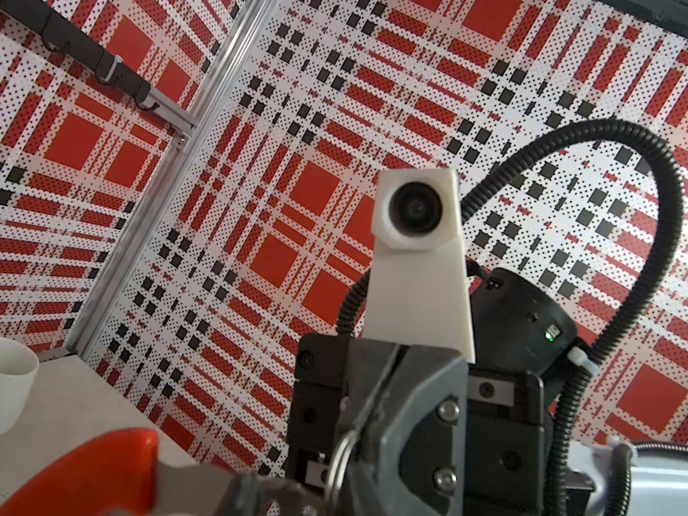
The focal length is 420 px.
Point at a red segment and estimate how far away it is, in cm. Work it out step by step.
Location: (652, 397)
Endpoints: (639, 419), (666, 376)
Size in pixels = √((666 - 639)² + (419 - 376)²) = 51 px
Real size ≈ 6.9 cm
Distance from the camera = focal length · real size / size in pixels = 420 · 6.9 / 51 = 56.8 cm
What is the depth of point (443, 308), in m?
0.183
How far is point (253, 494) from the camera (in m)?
0.085
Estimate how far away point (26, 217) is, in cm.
60.9
